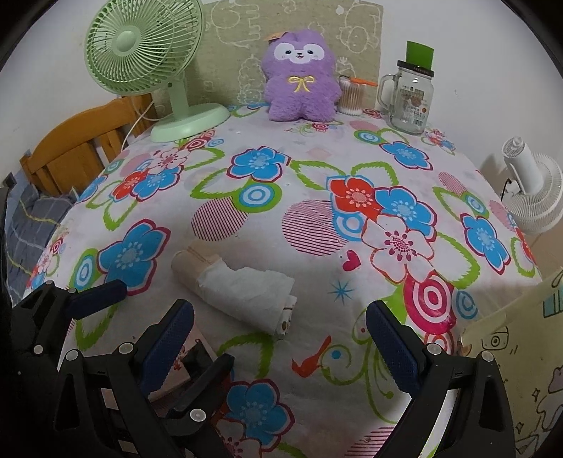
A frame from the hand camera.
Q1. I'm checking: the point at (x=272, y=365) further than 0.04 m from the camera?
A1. yes

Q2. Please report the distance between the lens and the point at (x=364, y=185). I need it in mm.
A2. 220 mm

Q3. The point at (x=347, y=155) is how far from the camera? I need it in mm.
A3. 264 mm

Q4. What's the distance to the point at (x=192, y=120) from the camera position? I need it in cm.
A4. 34.5 cm

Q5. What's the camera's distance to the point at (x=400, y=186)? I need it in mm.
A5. 220 mm

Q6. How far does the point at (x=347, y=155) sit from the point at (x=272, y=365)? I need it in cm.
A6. 25.0 cm

